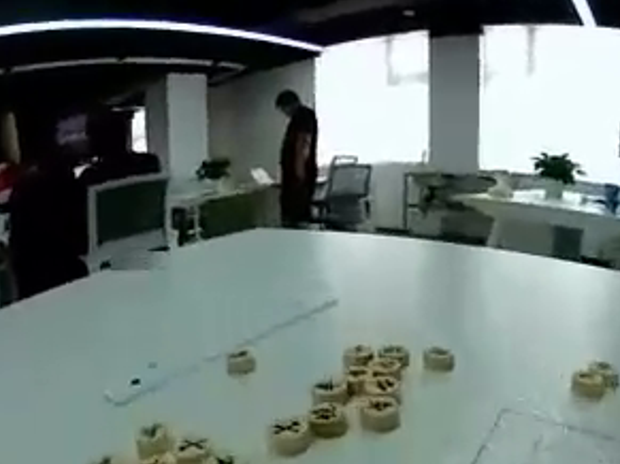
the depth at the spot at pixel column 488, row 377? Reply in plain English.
The spot at pixel column 488, row 377 sits 33.1 centimetres from the camera.

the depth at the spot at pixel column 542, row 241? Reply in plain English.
The spot at pixel column 542, row 241 sits 295.3 centimetres from the camera.

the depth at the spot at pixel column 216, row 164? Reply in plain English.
The spot at pixel column 216, row 164 sits 465.8 centimetres from the camera.

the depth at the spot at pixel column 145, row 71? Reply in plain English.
The spot at pixel column 145, row 71 sits 589.2 centimetres from the camera.

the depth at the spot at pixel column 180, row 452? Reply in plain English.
The spot at pixel column 180, row 452 sits 24.5 centimetres from the camera.

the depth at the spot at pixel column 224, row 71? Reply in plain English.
The spot at pixel column 224, row 71 sits 659.6 centimetres from the camera.

